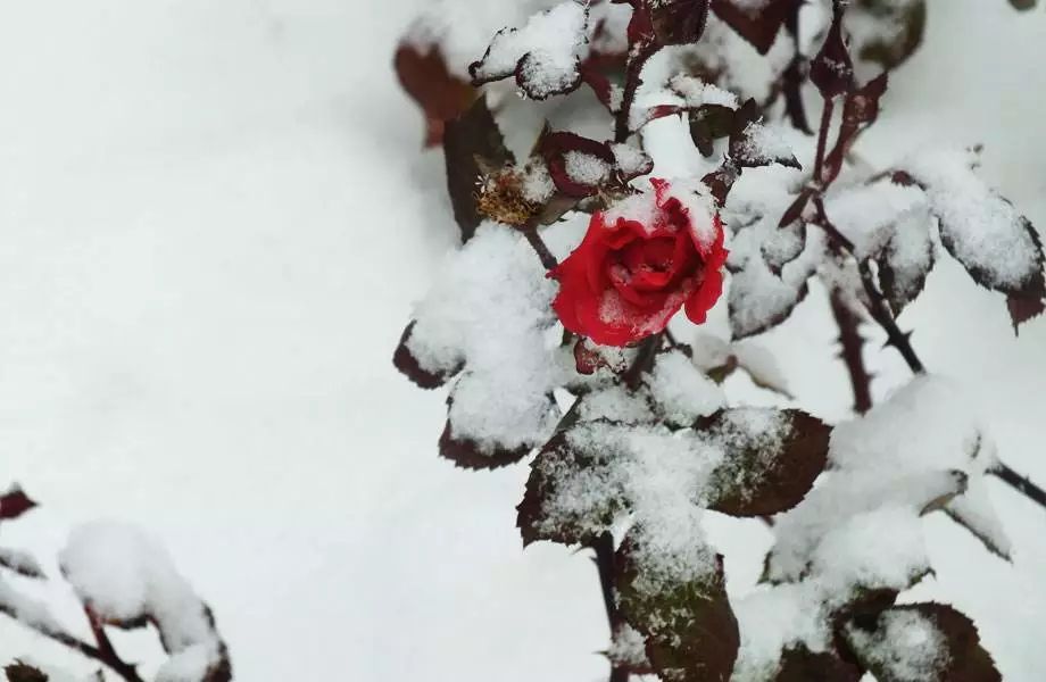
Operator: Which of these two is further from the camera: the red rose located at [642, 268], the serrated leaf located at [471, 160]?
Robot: serrated leaf
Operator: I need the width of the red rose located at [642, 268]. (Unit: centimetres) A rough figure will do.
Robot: 6
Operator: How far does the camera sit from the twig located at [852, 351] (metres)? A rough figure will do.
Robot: 0.73
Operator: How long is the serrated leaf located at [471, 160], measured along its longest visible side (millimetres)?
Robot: 57
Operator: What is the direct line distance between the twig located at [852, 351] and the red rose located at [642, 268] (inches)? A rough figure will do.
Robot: 12
